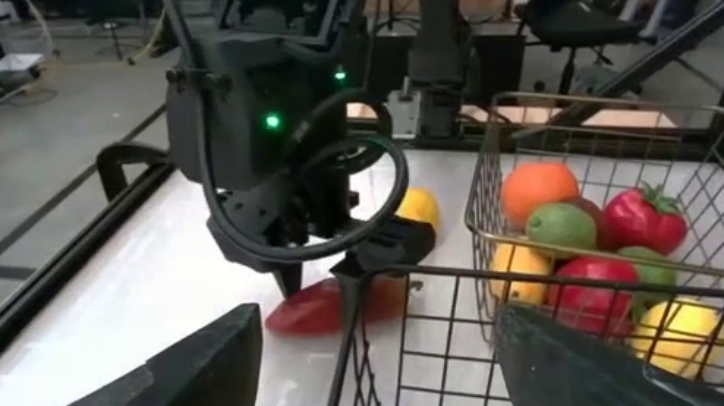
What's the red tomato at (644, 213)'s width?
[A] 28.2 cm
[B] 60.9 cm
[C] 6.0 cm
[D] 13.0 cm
C
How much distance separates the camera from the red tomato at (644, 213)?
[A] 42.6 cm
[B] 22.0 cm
A
